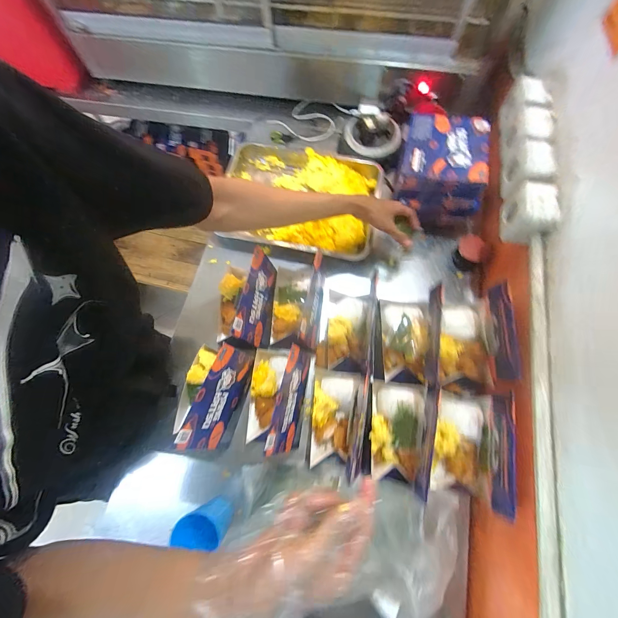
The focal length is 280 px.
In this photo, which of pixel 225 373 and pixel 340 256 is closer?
pixel 225 373

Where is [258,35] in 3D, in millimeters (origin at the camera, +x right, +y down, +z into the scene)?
(-123, -666, 694)

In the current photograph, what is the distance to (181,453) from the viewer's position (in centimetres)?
56.8

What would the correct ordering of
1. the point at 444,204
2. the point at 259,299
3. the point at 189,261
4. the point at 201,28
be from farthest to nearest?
the point at 189,261 > the point at 201,28 > the point at 444,204 > the point at 259,299

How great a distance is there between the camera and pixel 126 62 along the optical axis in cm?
80.5

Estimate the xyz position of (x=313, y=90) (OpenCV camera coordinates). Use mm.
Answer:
(11, -604, 786)

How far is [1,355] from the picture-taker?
0.759 feet

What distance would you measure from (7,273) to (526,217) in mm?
663

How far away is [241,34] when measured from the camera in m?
0.700

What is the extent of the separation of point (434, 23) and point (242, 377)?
84.9 centimetres

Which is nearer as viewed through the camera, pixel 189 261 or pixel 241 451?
pixel 241 451

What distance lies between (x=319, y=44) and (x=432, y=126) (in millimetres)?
355

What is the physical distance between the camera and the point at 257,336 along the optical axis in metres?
0.566

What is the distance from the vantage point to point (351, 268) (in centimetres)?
69.2

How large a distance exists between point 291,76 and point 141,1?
0.391m

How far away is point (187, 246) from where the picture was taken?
116.5cm

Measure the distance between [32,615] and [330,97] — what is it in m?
1.076

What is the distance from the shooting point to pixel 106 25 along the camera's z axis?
737 millimetres

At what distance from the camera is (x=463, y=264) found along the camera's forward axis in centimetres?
66.2

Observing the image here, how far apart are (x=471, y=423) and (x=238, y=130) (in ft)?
3.248

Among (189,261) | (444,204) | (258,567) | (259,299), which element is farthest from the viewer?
(189,261)

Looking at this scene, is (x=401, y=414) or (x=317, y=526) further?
(x=401, y=414)

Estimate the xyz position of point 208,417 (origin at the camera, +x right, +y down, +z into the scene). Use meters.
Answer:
(-0.171, 0.185, 0.484)
